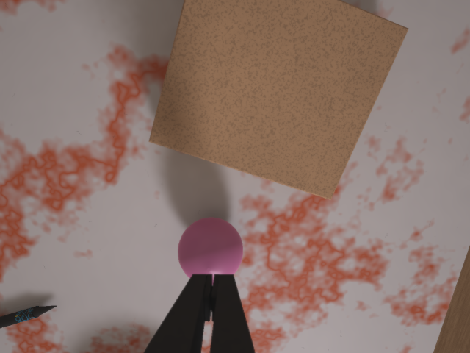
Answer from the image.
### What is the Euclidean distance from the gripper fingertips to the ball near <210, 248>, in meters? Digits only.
0.023

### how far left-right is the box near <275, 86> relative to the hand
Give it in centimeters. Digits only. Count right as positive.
3.0

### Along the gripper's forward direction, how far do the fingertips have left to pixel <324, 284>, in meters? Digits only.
0.060

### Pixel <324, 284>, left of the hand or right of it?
right

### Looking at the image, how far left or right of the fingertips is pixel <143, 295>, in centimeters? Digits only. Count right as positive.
-5.8

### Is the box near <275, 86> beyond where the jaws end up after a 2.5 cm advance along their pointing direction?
Yes

